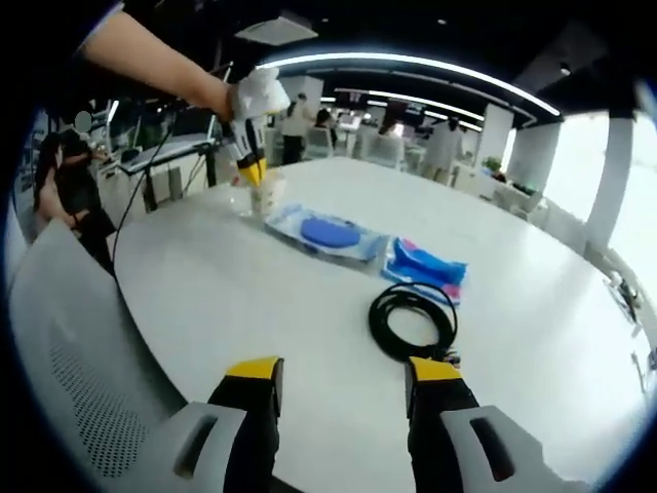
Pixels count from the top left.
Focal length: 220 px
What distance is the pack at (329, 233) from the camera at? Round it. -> ~0.37 m
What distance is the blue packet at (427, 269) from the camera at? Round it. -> ~0.31 m
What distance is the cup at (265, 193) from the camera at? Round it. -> ~0.36 m
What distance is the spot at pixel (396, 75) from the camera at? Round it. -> ~3.65 m
